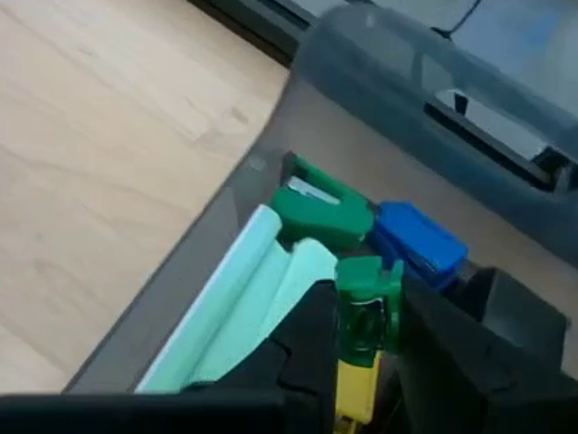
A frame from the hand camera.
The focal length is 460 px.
What distance separates the grey bin at x=504, y=144 from the camera? Measure in cm. Answer in JSON.
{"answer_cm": 22.1}
Which is more close to camera, the small green-and-yellow stapler at x=358, y=321 or point x=347, y=386? Answer in JSON.
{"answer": "small green-and-yellow stapler at x=358, y=321"}
Please tell me the depth of point x=90, y=250 as seen from the camera. Measure in cm. Answer in JSON.
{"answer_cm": 17.1}
Estimate how far the grey bin at x=504, y=144 lies from the small green-and-yellow stapler at x=358, y=321 in the physical scene. Measure in cm. Answer in JSON.
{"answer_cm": 16.2}
If you measured straight from point x=347, y=386 to point x=90, y=250 with a ruler, what would you get? Measure in cm. Answer in JSON.
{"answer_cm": 10.3}
Nearer to camera: point x=508, y=433, or point x=344, y=123? Answer in JSON.
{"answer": "point x=508, y=433"}
What's the distance from my viewpoint to point x=169, y=192? Measure in cm. Answer in JSON.
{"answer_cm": 18.7}
